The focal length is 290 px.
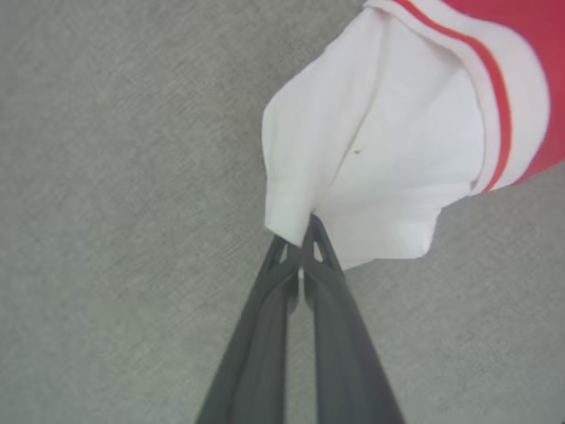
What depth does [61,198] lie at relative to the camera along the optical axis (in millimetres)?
172

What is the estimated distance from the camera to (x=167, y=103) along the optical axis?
15.9 cm

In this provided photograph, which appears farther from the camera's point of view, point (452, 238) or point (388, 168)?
point (452, 238)

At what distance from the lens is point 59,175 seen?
0.171 meters

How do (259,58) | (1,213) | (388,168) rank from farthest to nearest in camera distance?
(1,213) → (259,58) → (388,168)

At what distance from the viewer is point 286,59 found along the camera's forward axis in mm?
148

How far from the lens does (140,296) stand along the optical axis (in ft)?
0.568

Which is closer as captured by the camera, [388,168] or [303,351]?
[388,168]

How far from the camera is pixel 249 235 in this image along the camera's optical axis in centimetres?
16.1

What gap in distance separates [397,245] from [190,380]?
14.5 cm

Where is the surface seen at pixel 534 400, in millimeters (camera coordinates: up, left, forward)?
(-128, -168, 172)

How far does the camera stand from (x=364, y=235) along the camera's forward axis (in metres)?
0.124

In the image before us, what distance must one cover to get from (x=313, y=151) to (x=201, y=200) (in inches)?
3.26

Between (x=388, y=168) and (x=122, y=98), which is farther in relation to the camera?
(x=122, y=98)

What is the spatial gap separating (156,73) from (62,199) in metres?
0.088

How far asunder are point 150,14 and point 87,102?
0.059m

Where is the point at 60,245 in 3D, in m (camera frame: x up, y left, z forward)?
(-0.019, 0.126, 0.175)

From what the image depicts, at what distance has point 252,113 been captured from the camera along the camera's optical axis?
6.04 inches

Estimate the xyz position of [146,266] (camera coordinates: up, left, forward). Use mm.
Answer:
(-30, 76, 170)

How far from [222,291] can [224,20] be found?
0.481 feet

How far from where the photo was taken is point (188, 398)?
180mm

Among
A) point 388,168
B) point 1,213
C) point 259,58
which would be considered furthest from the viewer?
point 1,213
